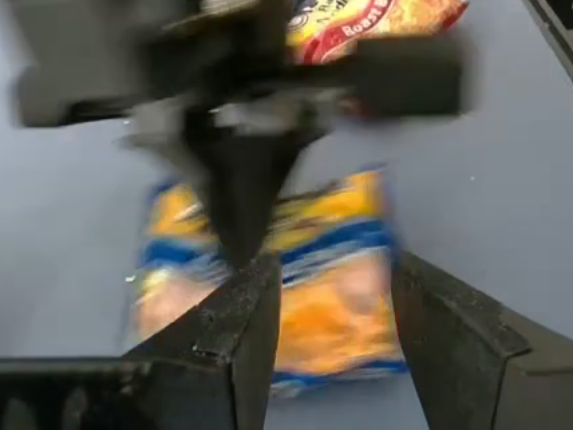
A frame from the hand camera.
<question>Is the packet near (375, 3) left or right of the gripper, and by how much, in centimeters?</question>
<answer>Laterally, the packet near (375, 3) lies away from the gripper tips by 4.6 centimeters right.</answer>
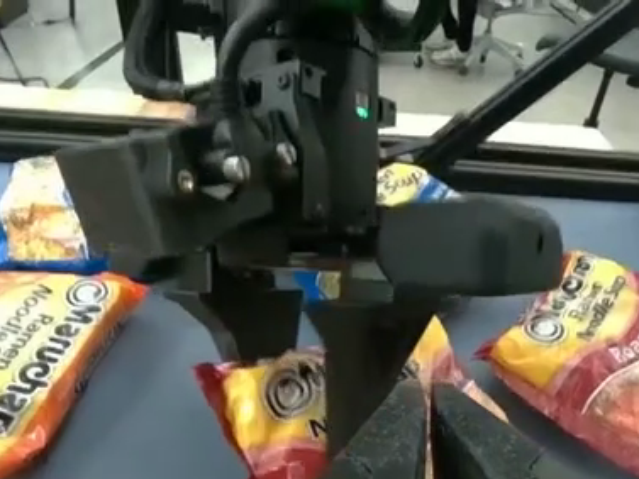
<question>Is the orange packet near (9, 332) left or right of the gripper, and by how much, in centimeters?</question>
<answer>Laterally, the orange packet near (9, 332) lies away from the gripper tips by 18.4 centimeters left.</answer>
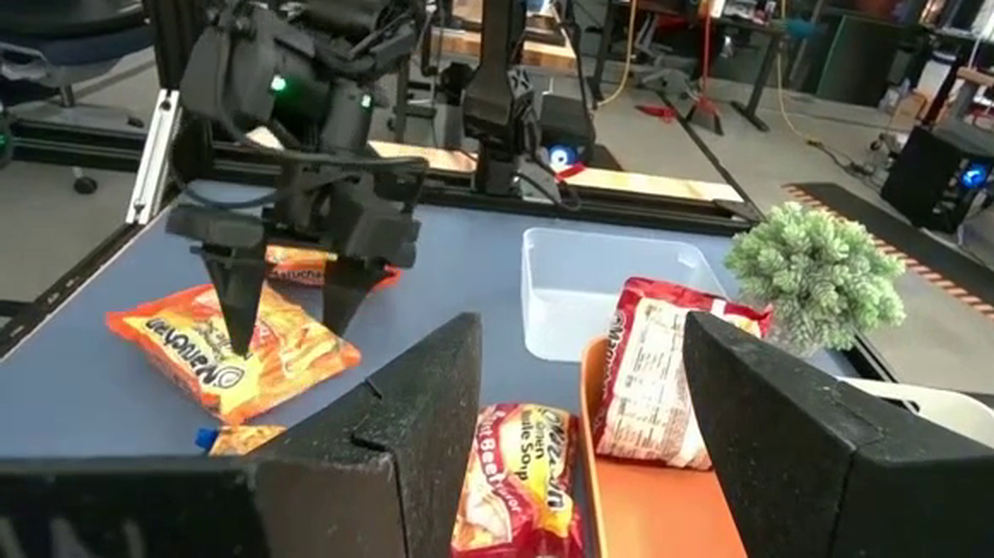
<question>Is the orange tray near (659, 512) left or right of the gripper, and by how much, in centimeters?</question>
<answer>Laterally, the orange tray near (659, 512) lies away from the gripper tips by 6.8 centimeters right.</answer>
